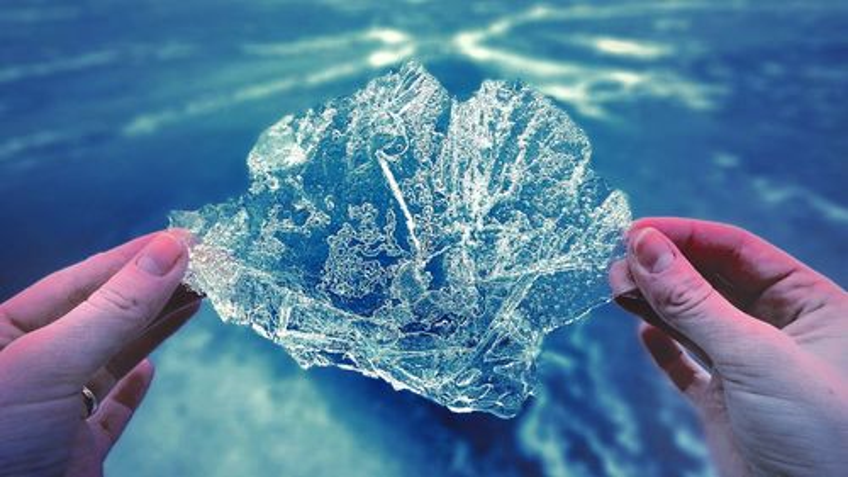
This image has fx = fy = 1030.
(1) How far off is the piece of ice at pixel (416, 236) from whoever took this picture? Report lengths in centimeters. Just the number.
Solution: 41.5
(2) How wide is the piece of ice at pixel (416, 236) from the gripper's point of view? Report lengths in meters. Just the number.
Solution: 0.175
